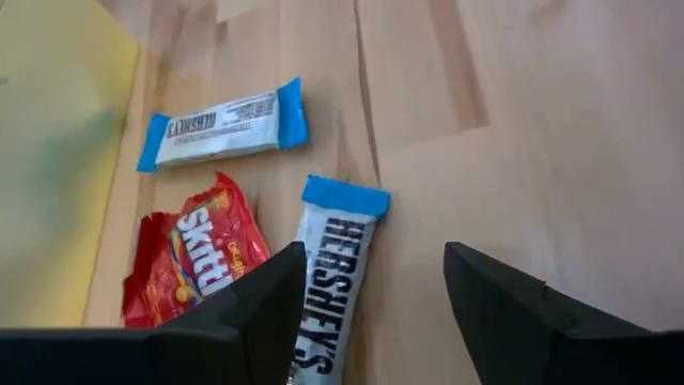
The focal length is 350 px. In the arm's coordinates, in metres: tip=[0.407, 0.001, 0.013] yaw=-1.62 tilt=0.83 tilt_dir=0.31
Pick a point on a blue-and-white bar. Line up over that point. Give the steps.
Blue-and-white bar: at (332, 283)
Spot straight below the gripper: (389, 265)
Offset right in the picture ≈ -0.017 m
Offset up in the picture ≈ -0.007 m
Picture right, in the arm's axes = (cos(yaw), sin(yaw)) = (cos(-1.62), sin(-1.62)) = (-0.049, -0.999)
Picture up, in the arm's axes = (-sin(yaw), cos(yaw)) = (0.999, -0.049)
Move = offset right × picture right + offset up × picture up = -0.017 × (-0.049, -0.999) + (-0.007) × (0.999, -0.049) = (-0.006, 0.017) m
New position = tip + move = (0.407, 0.001) + (-0.006, 0.017) = (0.401, 0.018) m
Length of the move = √((-0.006)² + 0.017²) = 0.018 m
Already lined up (within 0.02 m)? 0.018 < 0.02, so yes
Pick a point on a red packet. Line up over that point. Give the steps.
Red packet: at (198, 262)
Spot straight below the gripper: (389, 265)
Offset right in the picture ≈ -0.077 m
Offset up in the picture ≈ 0.005 m
Picture right, in the arm's axes = (cos(yaw), sin(yaw)) = (cos(-1.62), sin(-1.62)) = (-0.049, -0.999)
Picture up, in the arm's axes = (-sin(yaw), cos(yaw)) = (0.999, -0.049)
Move = offset right × picture right + offset up × picture up = -0.077 × (-0.049, -0.999) + 0.005 × (0.999, -0.049) = (0.009, 0.077) m
New position = tip + move = (0.407, 0.001) + (0.009, 0.077) = (0.416, 0.078) m
Length of the move = √(0.009² + 0.077²) = 0.078 m
Already lined up (within 0.02 m)? 0.078 ≥ 0.02, so no
